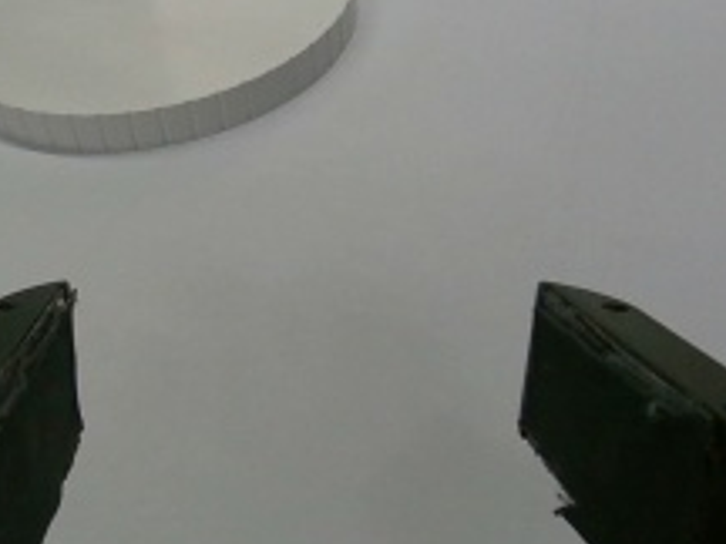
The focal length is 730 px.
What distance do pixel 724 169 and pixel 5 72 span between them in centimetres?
24.1

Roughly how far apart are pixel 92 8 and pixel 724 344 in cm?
24.6

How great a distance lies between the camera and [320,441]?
175 mm

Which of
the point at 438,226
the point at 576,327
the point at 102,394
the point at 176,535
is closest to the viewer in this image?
the point at 576,327

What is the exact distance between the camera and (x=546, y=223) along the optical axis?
22.4cm

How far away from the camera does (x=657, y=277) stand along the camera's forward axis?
212 mm

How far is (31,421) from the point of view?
75mm

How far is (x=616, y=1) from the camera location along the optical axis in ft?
0.985

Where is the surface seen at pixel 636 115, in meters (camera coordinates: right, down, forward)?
(0.087, -0.051, 0.256)

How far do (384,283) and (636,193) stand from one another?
0.083 metres

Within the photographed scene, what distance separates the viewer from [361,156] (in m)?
0.242

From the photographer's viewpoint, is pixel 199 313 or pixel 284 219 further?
pixel 284 219

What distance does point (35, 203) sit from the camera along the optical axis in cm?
22.6

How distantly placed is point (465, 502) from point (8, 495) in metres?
0.118

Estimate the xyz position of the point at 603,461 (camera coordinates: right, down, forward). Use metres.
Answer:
(0.027, 0.022, 0.090)

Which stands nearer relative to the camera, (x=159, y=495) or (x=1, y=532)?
(x=1, y=532)

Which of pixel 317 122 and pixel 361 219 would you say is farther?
pixel 317 122

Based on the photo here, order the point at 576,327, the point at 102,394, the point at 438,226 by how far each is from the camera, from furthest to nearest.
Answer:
the point at 438,226 > the point at 102,394 > the point at 576,327

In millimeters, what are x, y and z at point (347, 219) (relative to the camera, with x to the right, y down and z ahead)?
(-5, -16, 223)

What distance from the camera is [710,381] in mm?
82

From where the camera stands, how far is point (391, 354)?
19.2cm

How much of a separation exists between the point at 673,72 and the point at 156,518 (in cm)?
22.6

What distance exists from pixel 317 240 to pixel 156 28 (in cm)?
11.7
